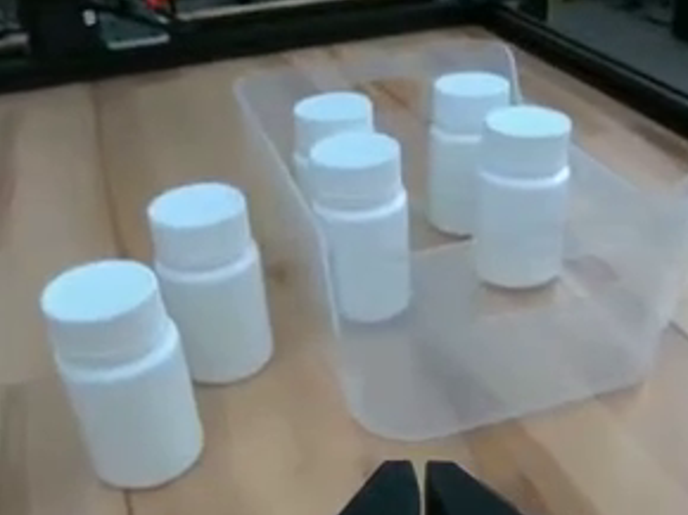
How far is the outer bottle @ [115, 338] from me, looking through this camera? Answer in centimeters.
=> approximately 23.4 cm
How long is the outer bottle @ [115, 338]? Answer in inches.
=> approximately 3.0 in
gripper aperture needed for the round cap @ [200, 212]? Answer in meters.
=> approximately 0.034 m
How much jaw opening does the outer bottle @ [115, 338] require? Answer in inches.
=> approximately 1.5 in
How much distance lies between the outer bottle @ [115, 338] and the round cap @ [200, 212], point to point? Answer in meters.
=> approximately 0.067 m
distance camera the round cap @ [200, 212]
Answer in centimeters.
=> approximately 27.9 cm
